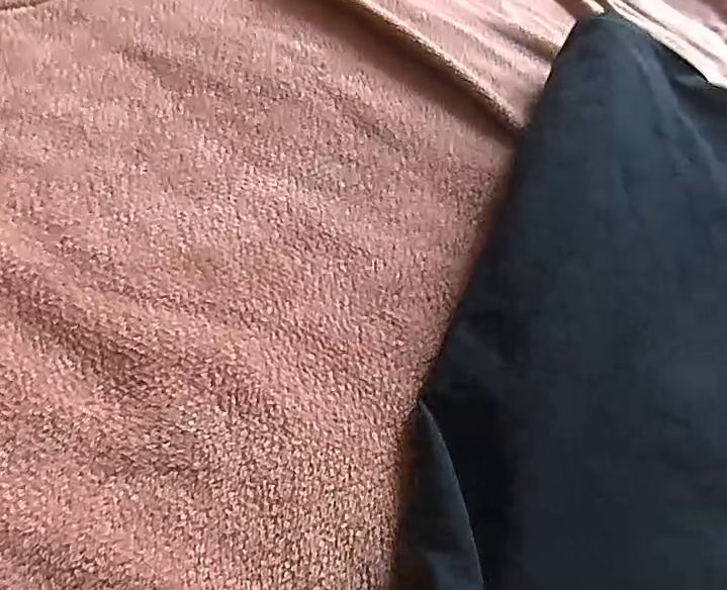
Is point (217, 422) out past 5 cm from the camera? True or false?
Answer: True.
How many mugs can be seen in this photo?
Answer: There are no mugs in view.
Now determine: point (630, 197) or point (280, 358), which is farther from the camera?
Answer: Point (630, 197).
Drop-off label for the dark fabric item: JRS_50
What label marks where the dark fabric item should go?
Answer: The dark fabric item should go to JRS_50.
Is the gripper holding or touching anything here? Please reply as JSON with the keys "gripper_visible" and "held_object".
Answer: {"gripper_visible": false, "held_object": null}
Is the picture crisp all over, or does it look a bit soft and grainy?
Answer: A bit soft and grainy
